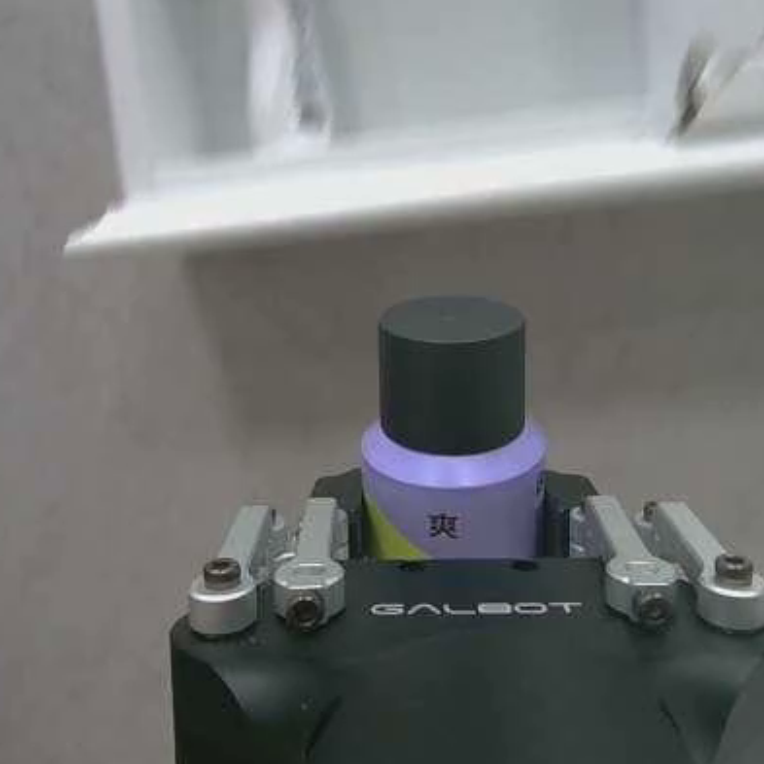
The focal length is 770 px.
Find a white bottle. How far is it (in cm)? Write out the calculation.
Location: (273, 37)
Edge pixels: (246, 17), (313, 10)
Size in pixels = √((313 − 246)² + (17 − 10)²) = 67 px
Real size ≈ 3.4 cm
Depth = focal length × real size / size in pixels = 770 × 3.4 / 67 = 39.1 cm
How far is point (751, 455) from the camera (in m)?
0.44
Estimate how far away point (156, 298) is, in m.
0.47
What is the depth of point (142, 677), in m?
0.50
